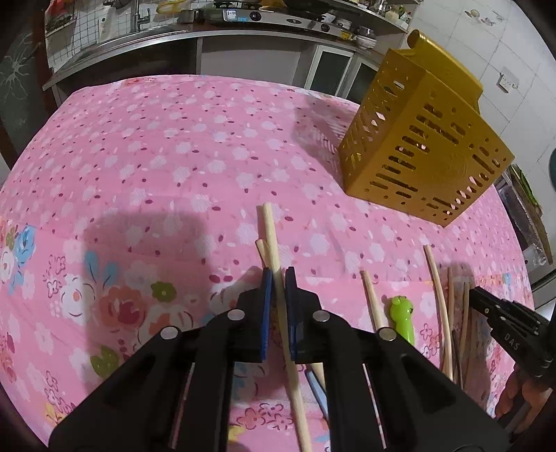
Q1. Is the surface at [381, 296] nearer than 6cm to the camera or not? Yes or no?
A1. no

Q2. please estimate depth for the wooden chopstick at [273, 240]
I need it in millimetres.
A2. approx. 142mm

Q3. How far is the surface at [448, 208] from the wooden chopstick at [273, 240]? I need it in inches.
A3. approx. 7.7in

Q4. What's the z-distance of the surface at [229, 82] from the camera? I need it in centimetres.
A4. approx. 25.6cm

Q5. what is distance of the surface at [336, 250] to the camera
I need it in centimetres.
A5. approx. 15.3cm

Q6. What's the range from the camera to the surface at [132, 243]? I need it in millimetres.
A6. approx. 119mm

